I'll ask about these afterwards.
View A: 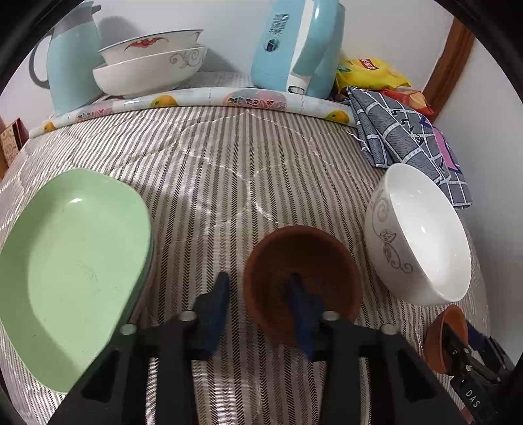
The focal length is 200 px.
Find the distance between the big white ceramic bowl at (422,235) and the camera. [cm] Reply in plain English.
Roughly 14.9 cm from the viewpoint.
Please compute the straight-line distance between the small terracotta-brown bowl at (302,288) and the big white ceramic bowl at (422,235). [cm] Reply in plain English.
That's roughly 14.7 cm.
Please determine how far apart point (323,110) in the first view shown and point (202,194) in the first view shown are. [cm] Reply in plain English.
~21.0 cm
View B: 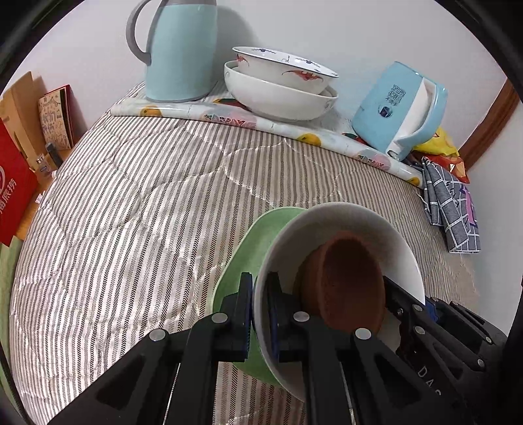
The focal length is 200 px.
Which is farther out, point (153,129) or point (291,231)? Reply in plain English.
I'd go with point (153,129).
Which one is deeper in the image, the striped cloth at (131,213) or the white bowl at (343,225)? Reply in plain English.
Looks like the striped cloth.
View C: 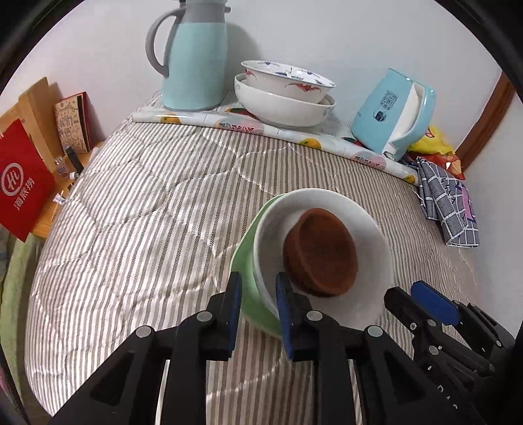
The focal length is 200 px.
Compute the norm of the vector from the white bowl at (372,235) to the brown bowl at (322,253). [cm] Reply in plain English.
Around 5.5 cm, point to point.
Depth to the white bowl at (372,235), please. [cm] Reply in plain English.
About 15.8 cm from the camera.
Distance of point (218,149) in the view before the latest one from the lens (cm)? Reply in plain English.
Approximately 24.1 cm.
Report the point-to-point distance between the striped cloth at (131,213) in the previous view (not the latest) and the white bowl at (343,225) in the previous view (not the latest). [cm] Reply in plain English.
~19.4 cm
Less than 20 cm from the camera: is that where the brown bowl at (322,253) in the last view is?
yes
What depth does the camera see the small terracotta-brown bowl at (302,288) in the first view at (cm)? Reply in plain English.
About 10.1 cm from the camera.
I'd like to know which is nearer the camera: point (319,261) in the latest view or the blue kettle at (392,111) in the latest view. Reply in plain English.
That would be point (319,261) in the latest view.
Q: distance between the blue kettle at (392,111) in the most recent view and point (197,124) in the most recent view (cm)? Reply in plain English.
Roughly 37.1 cm in a straight line.
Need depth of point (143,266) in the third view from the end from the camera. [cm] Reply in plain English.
Depth: 8.2 cm.
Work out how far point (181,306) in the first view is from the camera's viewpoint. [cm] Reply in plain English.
11.2 cm.
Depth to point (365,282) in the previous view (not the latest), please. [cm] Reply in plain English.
The depth is 12.1 cm.
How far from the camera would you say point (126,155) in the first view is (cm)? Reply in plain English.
It's roughly 16.7 cm from the lens.
